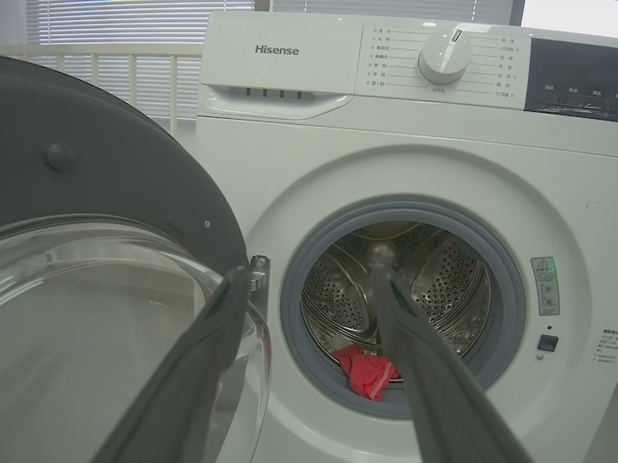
- Give me the range from the camera to point column 163, row 22.
1. 2.687 m 2. 1.600 m 3. 0.953 m 4. 4.511 m
- 3
- Is it the case that point column 172, row 211 is closer to the camera than point column 508, row 352?
1. No 2. Yes
- 2
- Check: point column 398, row 61 nearer than 0.18 m to camera?
1. Yes 2. No
- 2
- Determine whether point column 458, row 47 is positioned at a distance of less than 0.15 m from the camera.
1. Yes 2. No
- 2
